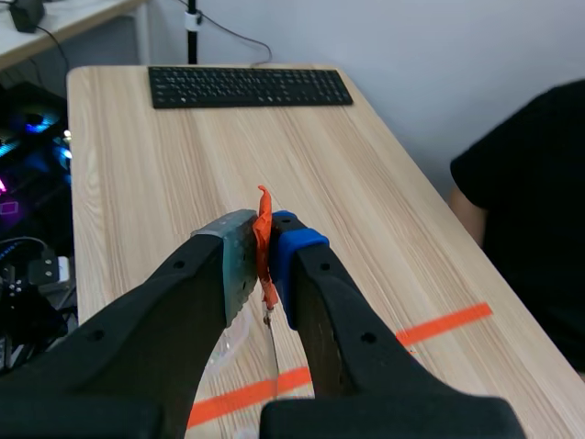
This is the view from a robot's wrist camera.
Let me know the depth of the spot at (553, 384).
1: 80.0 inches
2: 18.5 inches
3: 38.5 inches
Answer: 2: 18.5 inches
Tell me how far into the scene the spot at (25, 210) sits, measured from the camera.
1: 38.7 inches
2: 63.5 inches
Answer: 1: 38.7 inches
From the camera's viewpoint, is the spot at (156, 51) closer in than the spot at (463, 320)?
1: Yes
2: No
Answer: 2: No
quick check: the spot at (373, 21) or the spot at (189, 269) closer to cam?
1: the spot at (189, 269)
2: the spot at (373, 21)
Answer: 1: the spot at (189, 269)
